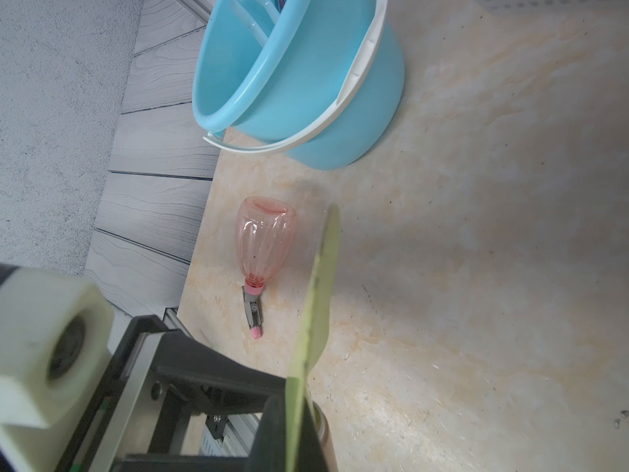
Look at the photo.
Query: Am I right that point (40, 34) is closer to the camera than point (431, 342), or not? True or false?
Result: False.
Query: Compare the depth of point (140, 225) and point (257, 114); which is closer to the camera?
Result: Point (257, 114) is closer.
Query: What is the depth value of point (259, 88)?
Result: The depth is 210 millimeters.
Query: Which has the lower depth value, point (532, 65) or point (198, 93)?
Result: Point (532, 65) is the nearer one.
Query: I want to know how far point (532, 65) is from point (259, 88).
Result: Best guess: 225 millimeters.
